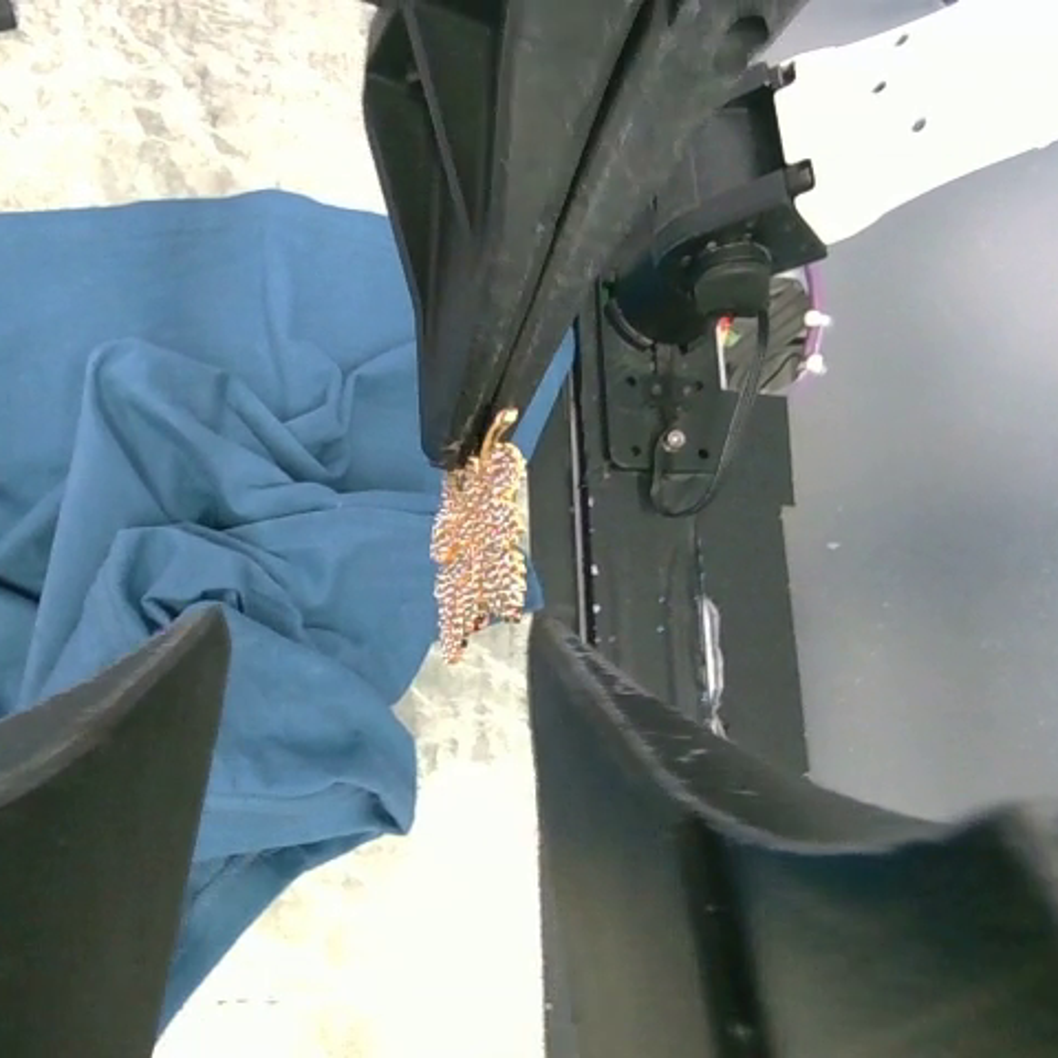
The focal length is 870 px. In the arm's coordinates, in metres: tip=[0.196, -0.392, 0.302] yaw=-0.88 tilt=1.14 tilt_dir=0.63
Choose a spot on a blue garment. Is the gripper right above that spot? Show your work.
Blue garment: pixel (12, 439)
Going straight down, the gripper lands at: (323, 705)
Error right in the picture ≈ -0.155 m
Error up in the picture ≈ 0.129 m
Picture right, in the arm's axes = (cos(yaw), sin(yaw)) = (cos(-0.88), sin(-0.88)) = (0.637, -0.771)
Picture up, in the arm's axes = (-sin(yaw), cos(yaw)) = (0.771, 0.637)
Move = error right × picture right + error up × picture up = -0.155 × (0.637, -0.771) + 0.129 × (0.771, 0.637) = (0.001, 0.202) m
Goal = tip + move = (0.196, -0.392) + (0.001, 0.202) = (0.197, -0.190) m
Distance to move = √(0.001² + 0.202²) = 0.202 m
Lined up (within 0.02 m)? 0.202 ≥ 0.02, so no
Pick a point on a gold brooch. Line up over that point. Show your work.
Gold brooch: pixel (479, 530)
Going straight down, the gripper lands at: (323, 705)
Error right in the picture ≈ 0.019 m
Error up in the picture ≈ 0.020 m
Picture right, in the arm's axes = (cos(yaw), sin(yaw)) = (cos(-0.88), sin(-0.88)) = (0.637, -0.771)
Picture up, in the arm's axes = (-sin(yaw), cos(yaw)) = (0.771, 0.637)
Move = error right × picture right + error up × picture up = 0.019 × (0.637, -0.771) + 0.020 × (0.771, 0.637) = (0.028, -0.002) m
Goal = tip + move = (0.196, -0.392) + (0.028, -0.002) = (0.224, -0.394) m
Distance to move = √(0.028² + (-0.002)²) = 0.028 m
Lined up before the move (within 0.02 m)? 0.028 ≥ 0.02, so no
